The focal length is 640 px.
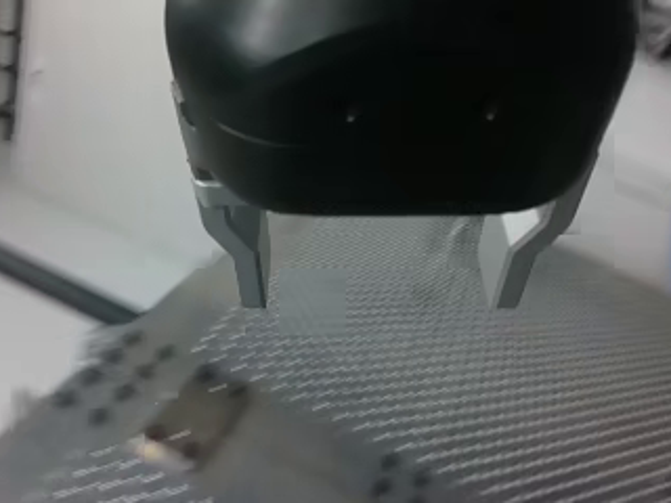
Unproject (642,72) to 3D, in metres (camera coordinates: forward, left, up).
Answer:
(1.424, -0.673, 0.393)

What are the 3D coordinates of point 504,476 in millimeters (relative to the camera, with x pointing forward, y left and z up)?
(554, -147, -197)

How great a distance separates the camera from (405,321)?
719mm

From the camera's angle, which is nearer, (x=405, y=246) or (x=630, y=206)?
(x=405, y=246)

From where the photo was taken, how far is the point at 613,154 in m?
1.502

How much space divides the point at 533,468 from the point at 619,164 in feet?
3.671

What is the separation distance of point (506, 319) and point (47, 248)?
1.417 m

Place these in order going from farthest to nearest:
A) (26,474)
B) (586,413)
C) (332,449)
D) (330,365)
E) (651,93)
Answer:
(651,93), (586,413), (330,365), (332,449), (26,474)

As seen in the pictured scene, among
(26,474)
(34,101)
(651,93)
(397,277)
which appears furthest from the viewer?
(34,101)

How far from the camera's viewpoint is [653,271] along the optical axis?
5.051ft

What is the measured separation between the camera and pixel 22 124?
6.155 ft

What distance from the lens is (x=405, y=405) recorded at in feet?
1.942

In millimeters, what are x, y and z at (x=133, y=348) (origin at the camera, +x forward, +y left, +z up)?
(534, 171, -82)

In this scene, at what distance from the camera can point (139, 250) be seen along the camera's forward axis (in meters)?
1.905

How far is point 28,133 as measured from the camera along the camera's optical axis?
1.880 meters

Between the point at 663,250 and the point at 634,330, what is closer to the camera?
the point at 634,330

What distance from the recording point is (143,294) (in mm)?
1759

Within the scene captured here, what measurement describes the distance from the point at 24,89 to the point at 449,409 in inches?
66.52

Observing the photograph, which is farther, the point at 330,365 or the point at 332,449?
the point at 330,365

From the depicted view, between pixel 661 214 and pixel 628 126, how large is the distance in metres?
0.219

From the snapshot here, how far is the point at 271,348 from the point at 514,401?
26.1 cm

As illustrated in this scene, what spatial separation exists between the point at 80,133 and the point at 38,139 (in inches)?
6.00

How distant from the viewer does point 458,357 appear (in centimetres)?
69.2
